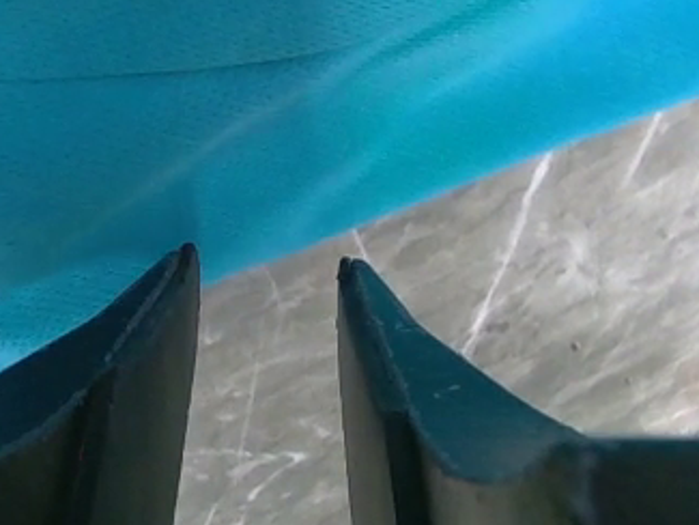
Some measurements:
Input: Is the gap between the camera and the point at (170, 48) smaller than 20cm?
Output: Yes
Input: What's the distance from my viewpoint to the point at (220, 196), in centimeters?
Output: Approximately 15.7cm
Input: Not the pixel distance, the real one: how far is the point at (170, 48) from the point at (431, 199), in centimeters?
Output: Approximately 8.9cm
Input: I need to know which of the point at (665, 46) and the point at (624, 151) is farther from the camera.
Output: The point at (624, 151)
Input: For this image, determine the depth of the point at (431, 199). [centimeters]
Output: Approximately 19.9cm
